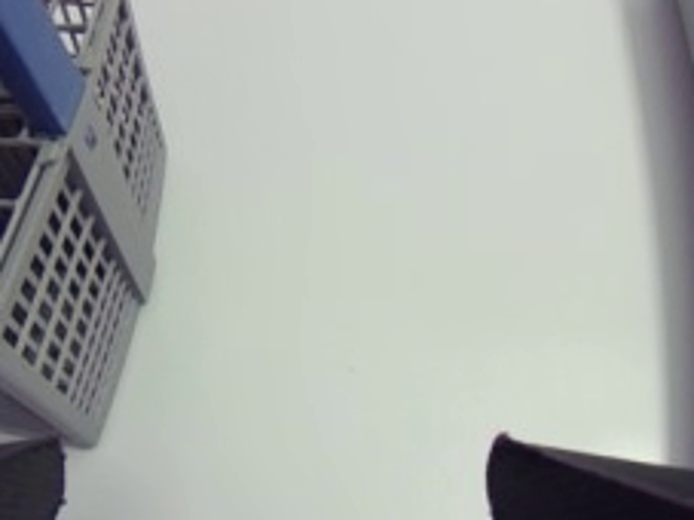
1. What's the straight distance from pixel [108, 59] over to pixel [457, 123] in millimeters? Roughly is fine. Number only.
177
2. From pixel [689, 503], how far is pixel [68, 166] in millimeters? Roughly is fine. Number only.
173
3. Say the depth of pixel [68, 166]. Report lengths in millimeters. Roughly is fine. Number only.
182
